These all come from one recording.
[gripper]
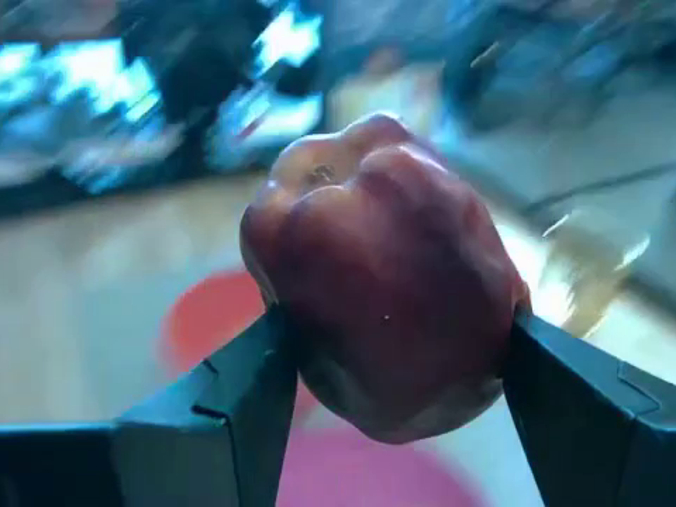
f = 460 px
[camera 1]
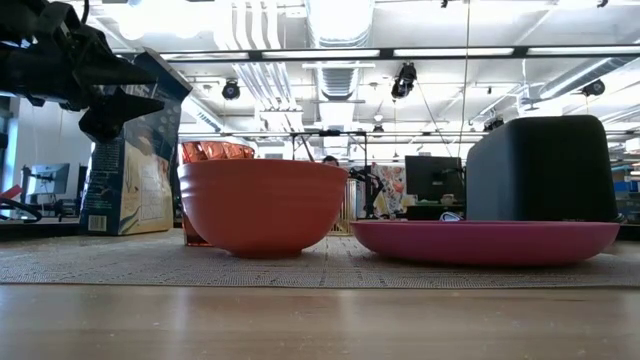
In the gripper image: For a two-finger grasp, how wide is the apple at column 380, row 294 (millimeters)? Width-wise, the apple at column 380, row 294 comes in at 46 millimeters.
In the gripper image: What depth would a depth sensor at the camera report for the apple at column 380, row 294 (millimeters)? Seen from the camera, the apple at column 380, row 294 lies at a depth of 84 millimeters.
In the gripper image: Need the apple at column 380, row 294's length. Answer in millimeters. The longest measurement of the apple at column 380, row 294 is around 71 millimeters.
